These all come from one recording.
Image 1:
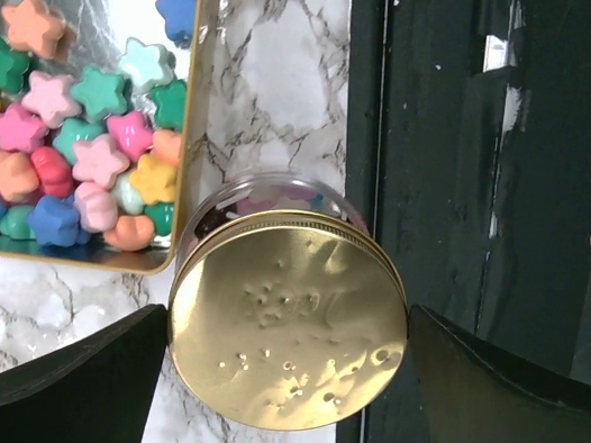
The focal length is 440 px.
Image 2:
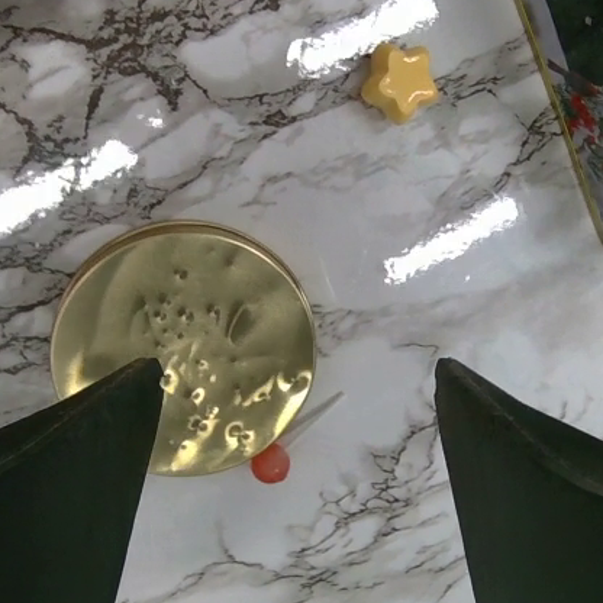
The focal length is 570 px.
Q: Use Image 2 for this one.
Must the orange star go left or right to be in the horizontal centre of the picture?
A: Left
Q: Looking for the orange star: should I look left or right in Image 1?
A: Left
